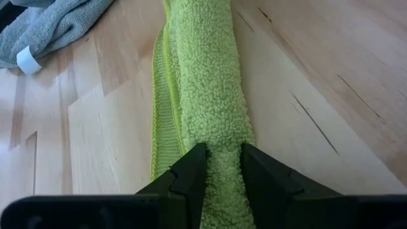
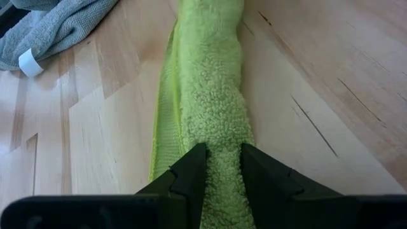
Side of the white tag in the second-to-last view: left.
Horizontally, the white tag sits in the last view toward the left.
